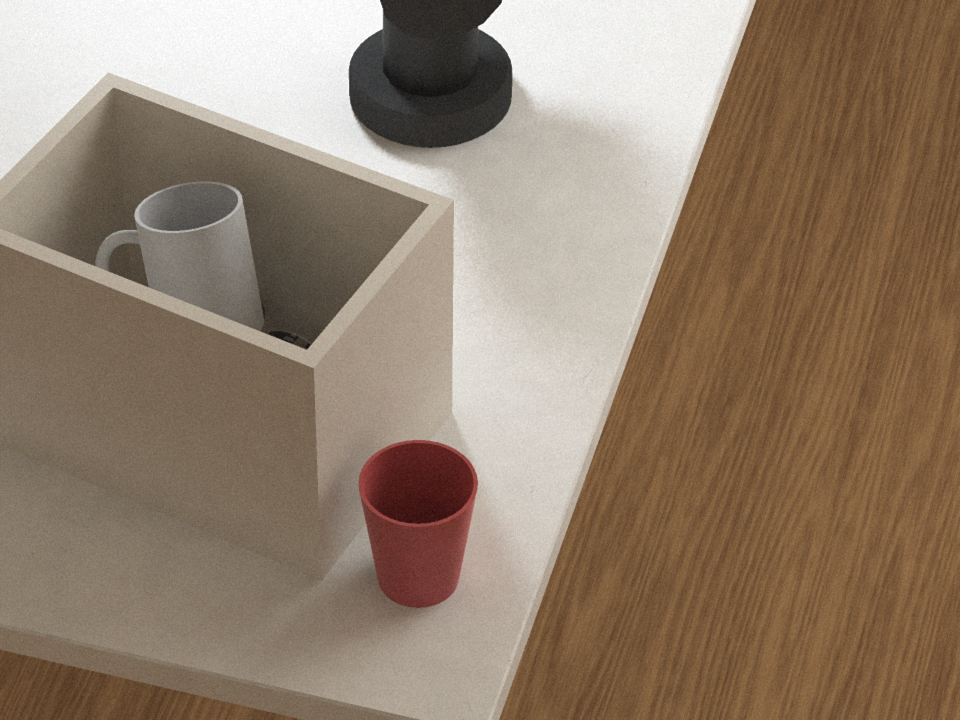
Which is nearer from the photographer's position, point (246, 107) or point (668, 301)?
point (246, 107)

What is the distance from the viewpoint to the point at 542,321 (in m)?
2.487

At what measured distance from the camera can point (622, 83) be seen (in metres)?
2.703

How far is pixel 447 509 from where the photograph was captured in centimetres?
227.6

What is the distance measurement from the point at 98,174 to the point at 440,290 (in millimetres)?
288

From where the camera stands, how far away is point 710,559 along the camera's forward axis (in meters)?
3.287

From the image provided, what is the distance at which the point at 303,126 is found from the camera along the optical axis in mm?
2656

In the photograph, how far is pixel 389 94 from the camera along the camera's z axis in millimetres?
2634

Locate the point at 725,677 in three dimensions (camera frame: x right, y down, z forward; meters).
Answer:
(0.251, 0.325, 3.172)

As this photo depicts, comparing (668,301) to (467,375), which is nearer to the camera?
(467,375)

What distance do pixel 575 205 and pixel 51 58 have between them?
492 mm

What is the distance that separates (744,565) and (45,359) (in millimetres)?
1186

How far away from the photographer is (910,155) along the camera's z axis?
3.761 m

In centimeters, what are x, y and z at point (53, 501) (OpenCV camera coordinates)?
(-32.2, 10.7, 234.0)

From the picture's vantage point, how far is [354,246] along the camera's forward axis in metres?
2.325

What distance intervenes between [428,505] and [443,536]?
0.260 feet

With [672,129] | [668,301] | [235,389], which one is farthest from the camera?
[668,301]
